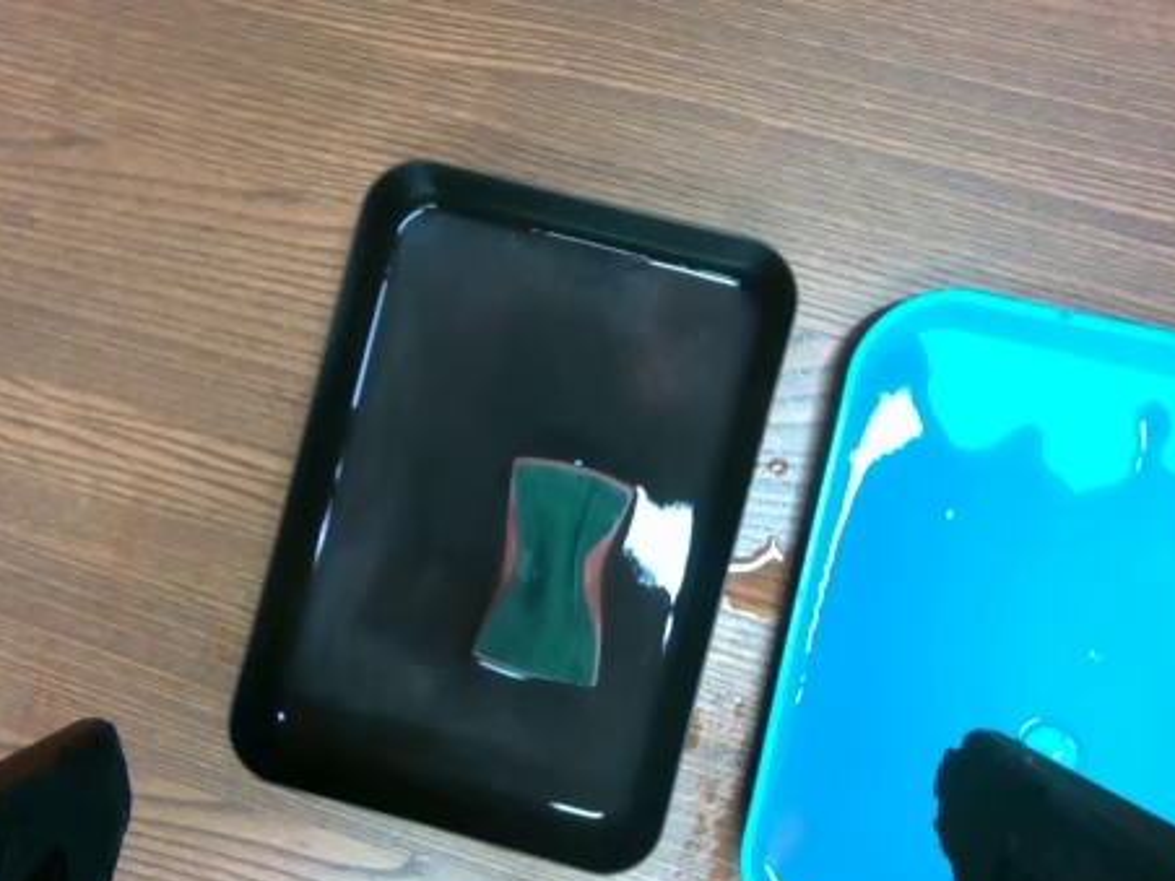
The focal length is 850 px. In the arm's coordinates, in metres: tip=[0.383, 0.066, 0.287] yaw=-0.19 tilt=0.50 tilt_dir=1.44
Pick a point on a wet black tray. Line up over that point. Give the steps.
Wet black tray: pixel (560, 333)
Going straight down, the gripper lands at: (552, 578)
Error right in the picture ≈ 0.002 m
Error up in the picture ≈ 0.110 m
Picture right, in the arm's axes = (cos(yaw), sin(yaw)) = (cos(-0.19), sin(-0.19)) = (0.982, -0.189)
Picture up, in the arm's axes = (-sin(yaw), cos(yaw)) = (0.189, 0.982)
Move = error right · picture right + error up · picture up = 0.002 · (0.982, -0.189) + 0.110 · (0.189, 0.982) = (0.023, 0.108) m
New position = tip + move = (0.383, 0.066) + (0.023, 0.108) = (0.406, 0.174) m
Distance to move = √(0.023² + 0.108²) = 0.110 m
Lined up to begin with (within 0.02 m)? 0.110 ≥ 0.02, so no
